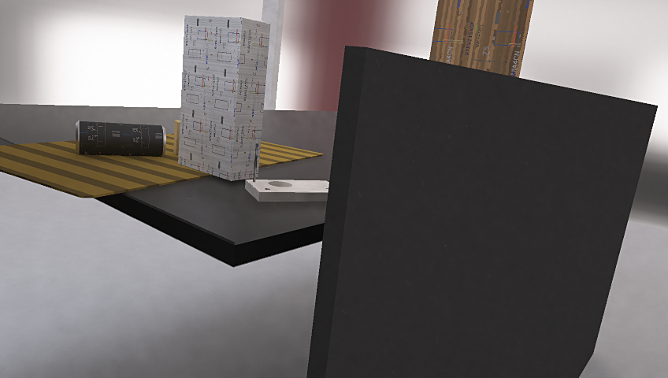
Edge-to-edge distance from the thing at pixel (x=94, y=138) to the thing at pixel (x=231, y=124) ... 4 cm
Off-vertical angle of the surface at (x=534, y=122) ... 0°
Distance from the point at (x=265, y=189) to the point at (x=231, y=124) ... 12 cm
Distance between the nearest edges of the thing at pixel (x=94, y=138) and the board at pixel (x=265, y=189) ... 20 cm
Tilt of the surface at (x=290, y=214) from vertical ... 90°
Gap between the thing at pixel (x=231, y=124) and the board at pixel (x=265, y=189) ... 3 cm
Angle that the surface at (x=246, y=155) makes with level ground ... 90°
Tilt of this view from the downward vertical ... 77°
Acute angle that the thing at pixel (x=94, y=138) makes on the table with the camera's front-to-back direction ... 61°
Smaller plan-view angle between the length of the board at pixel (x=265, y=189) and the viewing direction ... 64°
